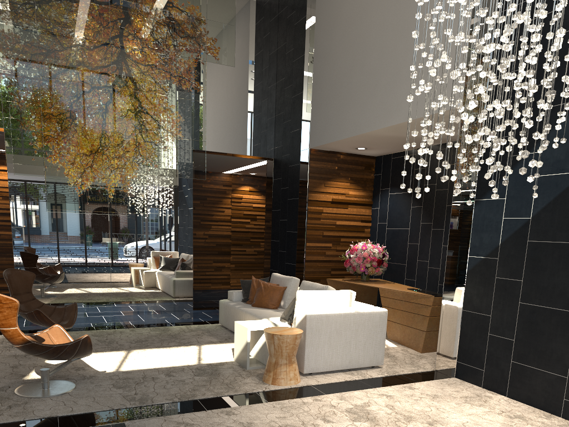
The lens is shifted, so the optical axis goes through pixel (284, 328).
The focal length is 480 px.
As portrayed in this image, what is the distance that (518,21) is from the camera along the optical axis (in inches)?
105

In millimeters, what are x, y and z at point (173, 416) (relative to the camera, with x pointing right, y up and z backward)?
(-880, -699, -3804)

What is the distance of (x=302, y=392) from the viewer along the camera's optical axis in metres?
4.53

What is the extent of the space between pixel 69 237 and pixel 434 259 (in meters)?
5.70

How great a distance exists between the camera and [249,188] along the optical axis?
466 inches

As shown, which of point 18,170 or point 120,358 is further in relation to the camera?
point 18,170

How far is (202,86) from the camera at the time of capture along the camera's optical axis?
7.21 metres

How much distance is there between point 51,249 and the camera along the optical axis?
24.8 feet

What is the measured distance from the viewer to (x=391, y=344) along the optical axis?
21.6 feet

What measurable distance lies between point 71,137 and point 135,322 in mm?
2752

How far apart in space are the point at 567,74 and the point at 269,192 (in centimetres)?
588

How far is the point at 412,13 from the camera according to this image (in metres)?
5.45

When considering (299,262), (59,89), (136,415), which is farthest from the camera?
(299,262)

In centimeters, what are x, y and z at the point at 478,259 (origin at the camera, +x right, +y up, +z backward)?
(194, 69, -481)

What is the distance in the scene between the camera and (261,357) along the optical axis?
530 centimetres

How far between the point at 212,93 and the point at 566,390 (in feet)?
23.4

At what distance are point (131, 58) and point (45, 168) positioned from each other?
196 centimetres

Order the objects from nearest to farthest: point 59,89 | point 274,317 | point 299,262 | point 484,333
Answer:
1. point 484,333
2. point 274,317
3. point 59,89
4. point 299,262

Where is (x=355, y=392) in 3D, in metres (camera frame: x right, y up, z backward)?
(0.67, -0.61, -4.54)

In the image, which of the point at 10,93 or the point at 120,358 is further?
the point at 10,93

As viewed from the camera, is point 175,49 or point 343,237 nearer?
point 175,49

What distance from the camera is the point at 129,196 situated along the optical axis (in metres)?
7.06

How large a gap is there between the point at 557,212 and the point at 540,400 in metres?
1.64
